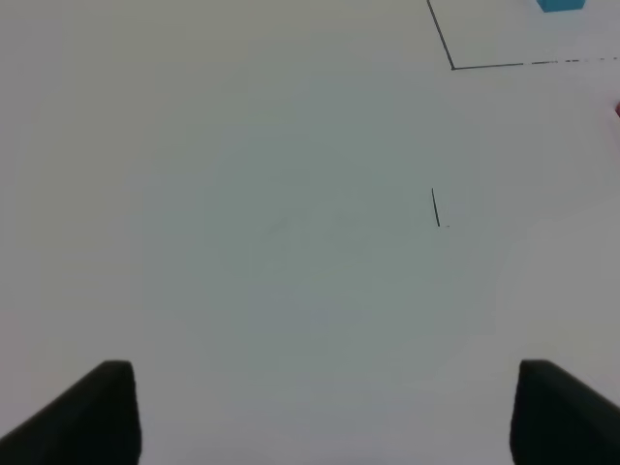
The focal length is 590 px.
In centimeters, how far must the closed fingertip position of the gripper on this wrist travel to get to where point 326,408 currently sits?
23.2

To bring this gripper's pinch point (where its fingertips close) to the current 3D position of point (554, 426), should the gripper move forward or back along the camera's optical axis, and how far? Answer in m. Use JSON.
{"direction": "back", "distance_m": 0.022}

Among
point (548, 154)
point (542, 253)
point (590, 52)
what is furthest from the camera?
point (590, 52)

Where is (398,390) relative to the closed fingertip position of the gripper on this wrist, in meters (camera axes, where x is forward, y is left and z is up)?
(0.228, -0.046, -0.062)

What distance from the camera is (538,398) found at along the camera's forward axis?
0.109 metres

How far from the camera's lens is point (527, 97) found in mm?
517

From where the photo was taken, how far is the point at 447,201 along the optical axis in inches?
17.41

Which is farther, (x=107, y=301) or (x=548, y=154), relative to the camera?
(x=548, y=154)

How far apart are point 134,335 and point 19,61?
1.039ft

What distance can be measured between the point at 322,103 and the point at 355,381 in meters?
0.256

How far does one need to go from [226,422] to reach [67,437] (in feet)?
0.836

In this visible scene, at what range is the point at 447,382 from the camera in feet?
1.167

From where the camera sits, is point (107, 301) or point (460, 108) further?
point (460, 108)

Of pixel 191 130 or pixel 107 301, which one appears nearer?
pixel 107 301

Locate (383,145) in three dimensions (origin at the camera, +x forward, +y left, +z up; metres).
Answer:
(0.479, -0.055, 0.074)

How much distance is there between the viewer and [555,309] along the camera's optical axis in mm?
387

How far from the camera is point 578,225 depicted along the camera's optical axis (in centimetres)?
43.0

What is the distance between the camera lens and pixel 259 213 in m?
0.433

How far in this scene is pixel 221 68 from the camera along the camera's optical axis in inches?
21.13

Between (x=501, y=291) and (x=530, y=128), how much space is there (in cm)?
16.9

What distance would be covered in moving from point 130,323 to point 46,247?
91mm

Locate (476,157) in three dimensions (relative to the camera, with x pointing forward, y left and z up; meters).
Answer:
(0.471, -0.128, 0.063)

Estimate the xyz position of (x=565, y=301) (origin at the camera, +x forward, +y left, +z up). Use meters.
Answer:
(0.391, -0.165, -0.043)

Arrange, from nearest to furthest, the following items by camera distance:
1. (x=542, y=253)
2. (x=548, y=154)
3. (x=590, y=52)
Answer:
(x=542, y=253)
(x=548, y=154)
(x=590, y=52)

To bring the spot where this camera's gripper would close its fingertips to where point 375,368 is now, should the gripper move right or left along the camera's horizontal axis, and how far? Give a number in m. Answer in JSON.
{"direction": "right", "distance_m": 0.033}

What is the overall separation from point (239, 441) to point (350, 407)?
0.216 feet

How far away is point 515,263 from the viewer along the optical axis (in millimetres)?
409
